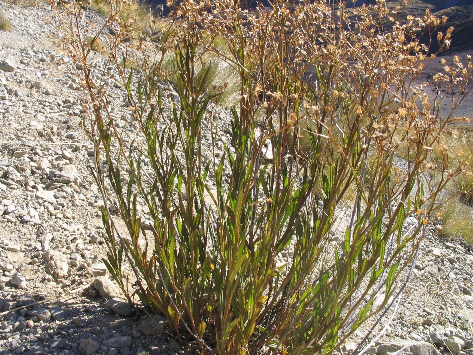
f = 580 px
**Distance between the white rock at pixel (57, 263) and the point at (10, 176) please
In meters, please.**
0.3

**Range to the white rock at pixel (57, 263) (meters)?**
1.2

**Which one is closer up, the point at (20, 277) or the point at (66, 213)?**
point at (20, 277)

